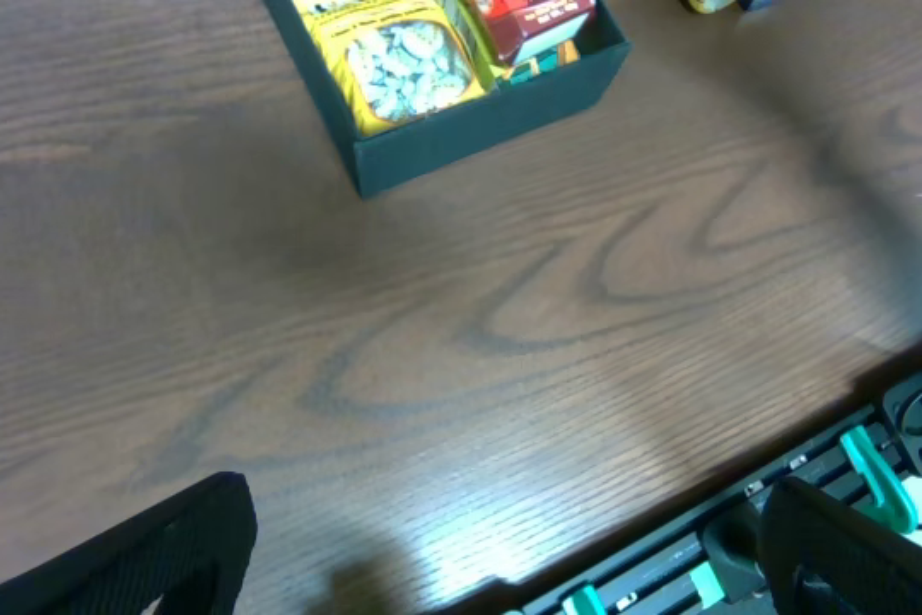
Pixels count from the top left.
**Question:** For the fingers to point straight at the dark teal matte cardboard box @ (386, 159), how much horizontal and vertical travel is needed? Round it.
**Answer:** Left 7 centimetres / up 0 centimetres.

**Question:** How much reach is still needed along the approach axis to get level with the dark teal matte cardboard box @ (386, 159)? Round it.
**Answer:** Approx. 29 centimetres.

